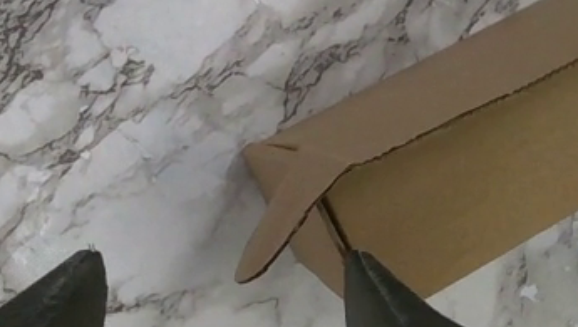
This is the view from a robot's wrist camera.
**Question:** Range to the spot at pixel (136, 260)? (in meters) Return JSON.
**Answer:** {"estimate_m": 0.278}

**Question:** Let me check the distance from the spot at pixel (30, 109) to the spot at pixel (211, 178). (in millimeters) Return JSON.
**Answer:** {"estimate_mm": 74}

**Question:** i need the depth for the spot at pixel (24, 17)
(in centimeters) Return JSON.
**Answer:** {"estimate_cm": 27.1}

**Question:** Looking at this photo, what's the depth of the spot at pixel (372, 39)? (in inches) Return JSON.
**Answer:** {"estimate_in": 11.7}

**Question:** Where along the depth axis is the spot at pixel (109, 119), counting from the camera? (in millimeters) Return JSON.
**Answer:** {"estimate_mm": 277}

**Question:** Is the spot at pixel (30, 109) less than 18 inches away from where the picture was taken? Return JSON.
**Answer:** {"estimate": true}

